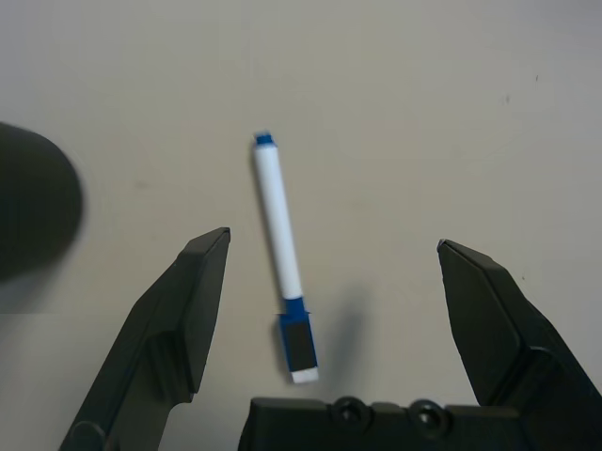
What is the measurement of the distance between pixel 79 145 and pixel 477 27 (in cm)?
18.5

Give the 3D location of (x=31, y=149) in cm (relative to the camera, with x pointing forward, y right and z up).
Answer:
(15.8, -11.5, 3.3)

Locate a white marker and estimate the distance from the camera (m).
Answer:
[282, 255], 0.165 m

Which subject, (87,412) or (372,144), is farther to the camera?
(372,144)

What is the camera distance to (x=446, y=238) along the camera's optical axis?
175 millimetres

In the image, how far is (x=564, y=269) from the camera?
18.1 centimetres

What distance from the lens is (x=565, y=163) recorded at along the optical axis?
17.6 centimetres

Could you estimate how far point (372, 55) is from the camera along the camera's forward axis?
0.16 m

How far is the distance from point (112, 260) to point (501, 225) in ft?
0.60

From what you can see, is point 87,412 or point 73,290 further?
point 73,290

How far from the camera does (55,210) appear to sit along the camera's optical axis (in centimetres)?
16.1

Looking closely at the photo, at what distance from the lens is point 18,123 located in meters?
0.16

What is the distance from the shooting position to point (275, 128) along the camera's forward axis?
0.539 ft

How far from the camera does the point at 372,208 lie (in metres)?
0.17

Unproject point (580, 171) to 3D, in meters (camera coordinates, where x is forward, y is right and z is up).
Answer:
(0.177, 0.137, 0.027)

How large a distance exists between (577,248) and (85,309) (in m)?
0.24

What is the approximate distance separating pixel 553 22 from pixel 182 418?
10.00 inches
